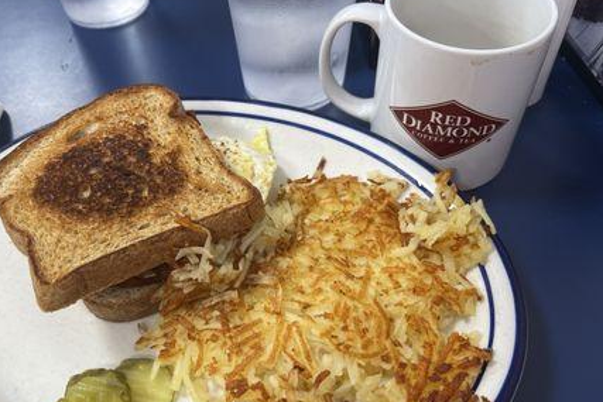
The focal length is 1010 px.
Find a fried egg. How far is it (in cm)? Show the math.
Position in the image: (250, 160)
Edges: (219, 137), (273, 182)
Apparent size = √((273 − 219)² + (182 − 137)²) = 70 px
True size ≈ 3.5 cm
Distance from the camera = focal length × true size / apparent size = 1010 × 3.5 / 70 = 50.5 cm
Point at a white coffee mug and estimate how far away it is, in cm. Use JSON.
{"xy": [451, 65], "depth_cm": 43.9}
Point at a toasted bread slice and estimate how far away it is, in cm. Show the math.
Position in the image: (115, 192)
Edges: (4, 226), (222, 161)
Apparent size = √((222 − 4)² + (226 − 161)²) = 227 px
True size ≈ 10.7 cm
Distance from the camera = focal length × true size / apparent size = 1010 × 10.7 / 227 = 47.6 cm
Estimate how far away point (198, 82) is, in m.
0.58
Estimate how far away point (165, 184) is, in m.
0.47
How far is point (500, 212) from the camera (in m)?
0.50
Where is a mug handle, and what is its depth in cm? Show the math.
Position in the image: (326, 75)
Edges: (343, 109), (356, 4)
Apparent size = √((356 − 343)² + (109 − 4)²) = 106 px
True size ≈ 5.3 cm
Distance from the camera = focal length × true size / apparent size = 1010 × 5.3 / 106 = 50.5 cm
